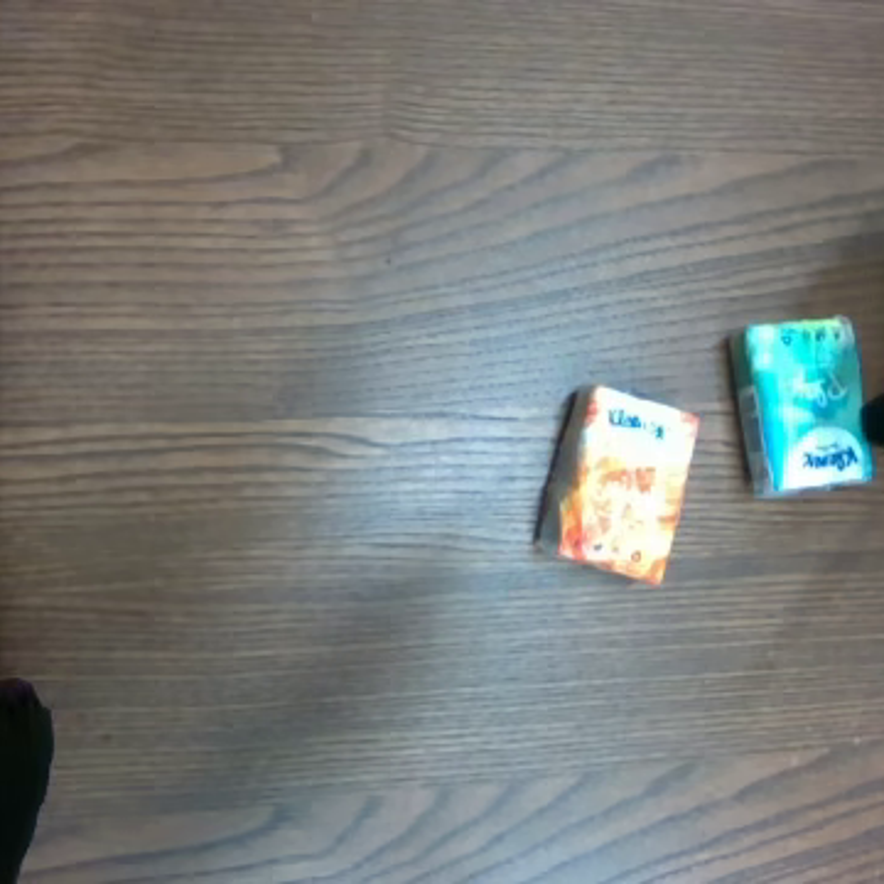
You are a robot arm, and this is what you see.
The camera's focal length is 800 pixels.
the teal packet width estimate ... 0.052 m
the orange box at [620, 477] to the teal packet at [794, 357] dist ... 0.094 m
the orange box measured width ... 0.055 m
